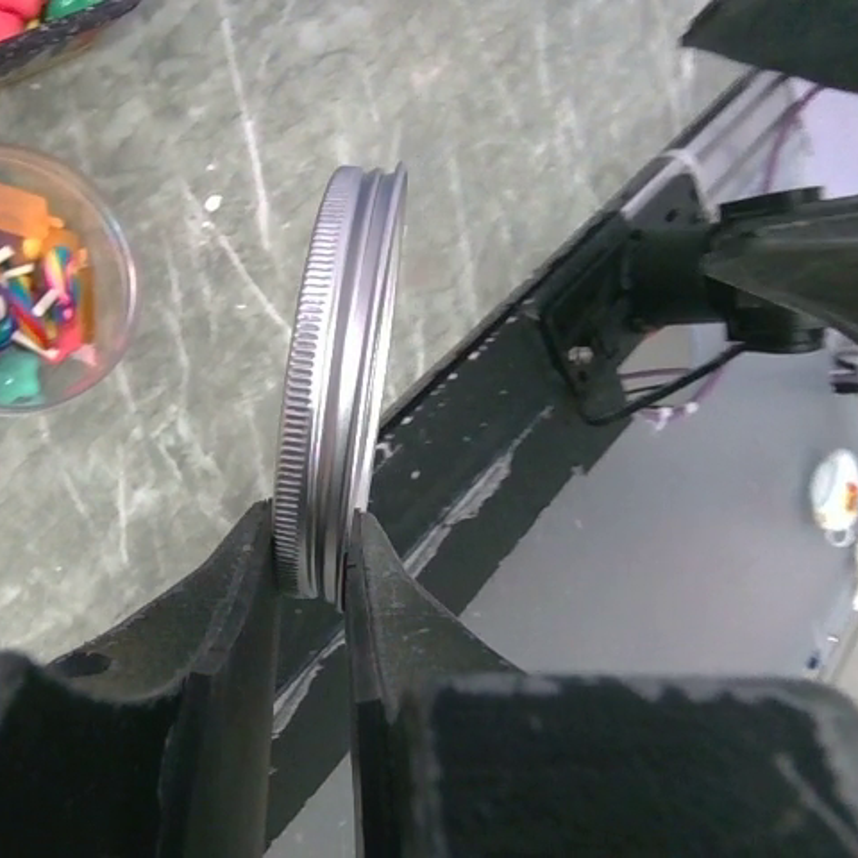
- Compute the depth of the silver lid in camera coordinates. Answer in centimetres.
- about 11.2cm
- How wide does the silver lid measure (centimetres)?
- about 1.5cm
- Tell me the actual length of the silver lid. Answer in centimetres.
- about 6.9cm
